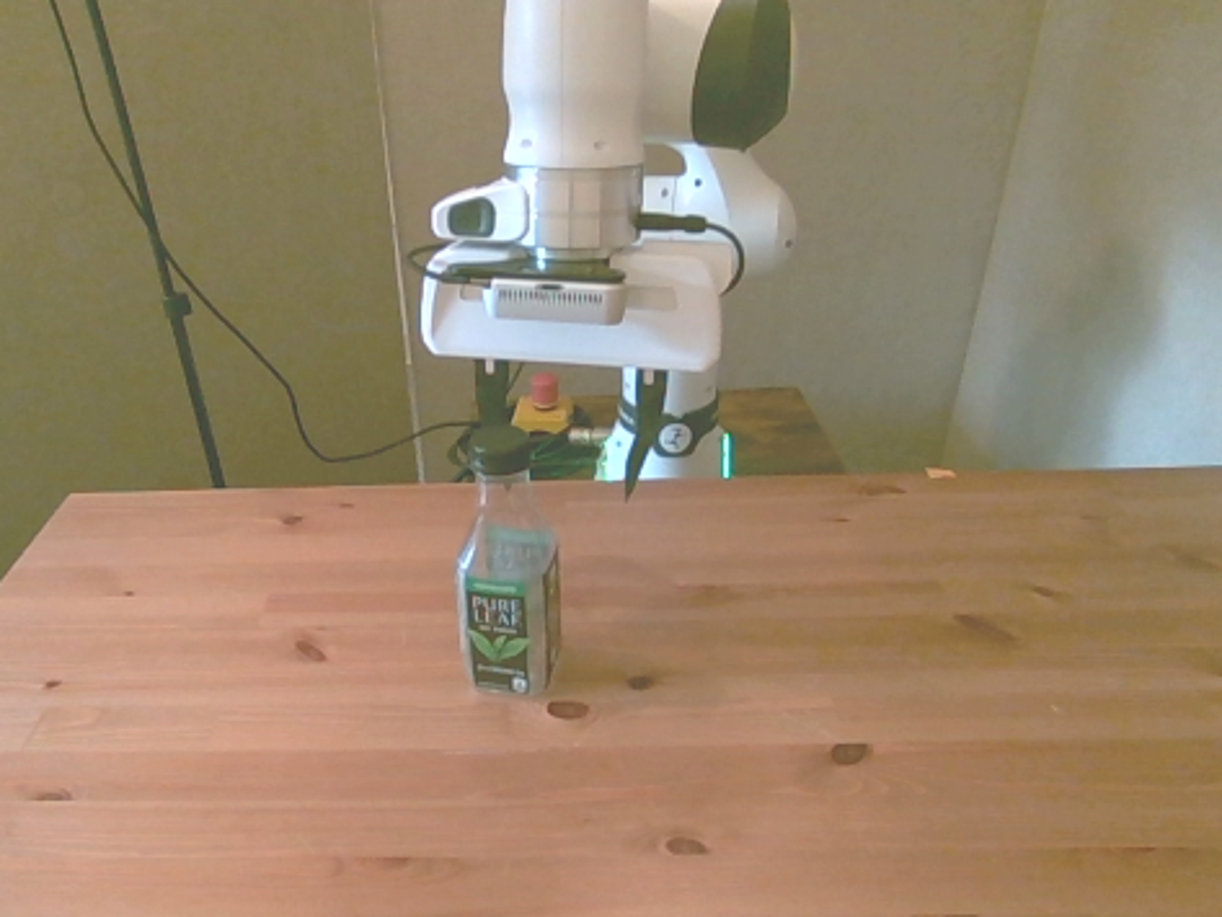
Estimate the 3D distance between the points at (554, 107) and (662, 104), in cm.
10.0
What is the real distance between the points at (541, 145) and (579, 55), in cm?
5.3
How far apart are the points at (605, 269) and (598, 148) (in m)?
0.075
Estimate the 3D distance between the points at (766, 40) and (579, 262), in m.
0.173
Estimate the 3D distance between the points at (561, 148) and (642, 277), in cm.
9.3
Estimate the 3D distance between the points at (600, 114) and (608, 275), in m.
0.096
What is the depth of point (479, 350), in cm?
68.7
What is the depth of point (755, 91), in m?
0.630
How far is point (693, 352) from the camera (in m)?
0.651
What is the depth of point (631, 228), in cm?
63.1
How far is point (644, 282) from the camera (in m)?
0.642
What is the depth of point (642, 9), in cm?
57.6
